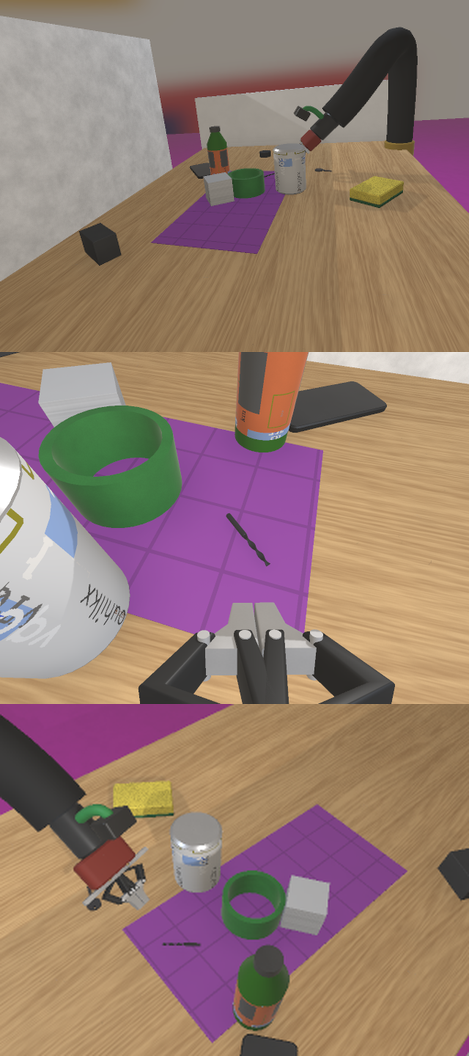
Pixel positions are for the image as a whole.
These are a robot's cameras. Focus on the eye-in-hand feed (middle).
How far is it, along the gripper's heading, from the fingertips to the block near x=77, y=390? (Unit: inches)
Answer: ~4.5 inches.
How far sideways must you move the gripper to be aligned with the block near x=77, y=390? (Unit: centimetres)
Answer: 13.5 centimetres left.
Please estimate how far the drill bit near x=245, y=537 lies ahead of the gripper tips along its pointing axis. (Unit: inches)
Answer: ~3.0 inches.
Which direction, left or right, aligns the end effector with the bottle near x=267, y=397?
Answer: Right.
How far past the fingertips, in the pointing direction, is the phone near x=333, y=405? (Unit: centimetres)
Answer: ~21.7 centimetres.
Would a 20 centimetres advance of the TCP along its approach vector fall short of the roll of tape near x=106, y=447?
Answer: No.
